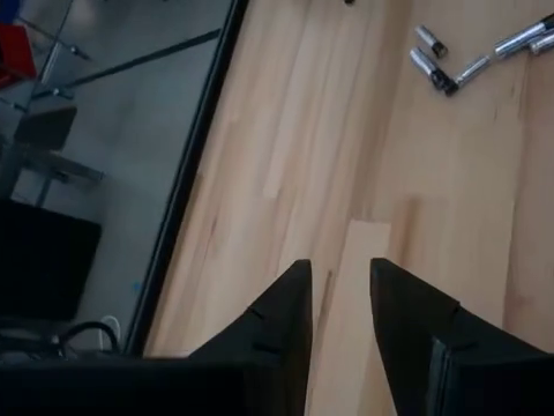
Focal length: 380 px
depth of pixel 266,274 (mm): 388
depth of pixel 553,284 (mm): 232
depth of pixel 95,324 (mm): 1829
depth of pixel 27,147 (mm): 2366
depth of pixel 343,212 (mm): 351
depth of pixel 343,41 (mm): 421
